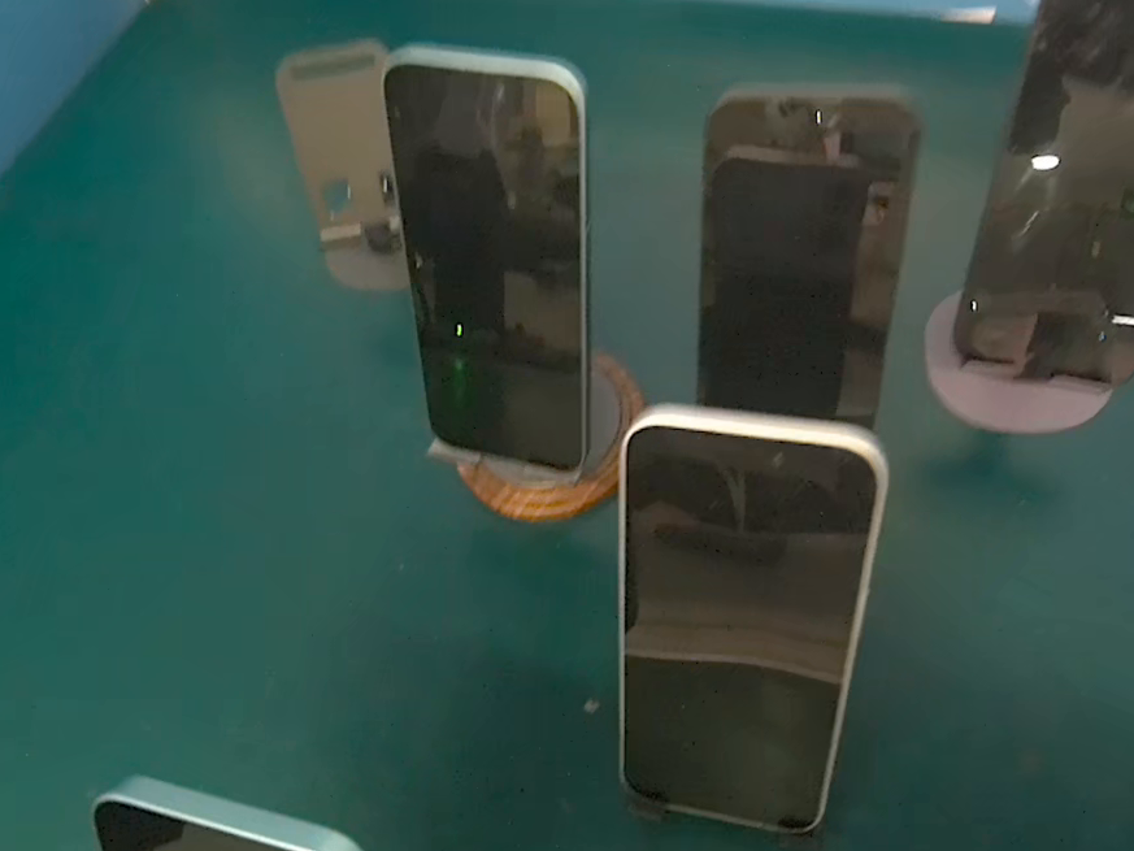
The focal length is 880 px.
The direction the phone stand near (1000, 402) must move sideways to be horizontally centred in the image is left.
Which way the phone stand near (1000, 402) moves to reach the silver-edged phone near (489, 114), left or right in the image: left.
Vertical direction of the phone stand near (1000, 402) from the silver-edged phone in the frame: down
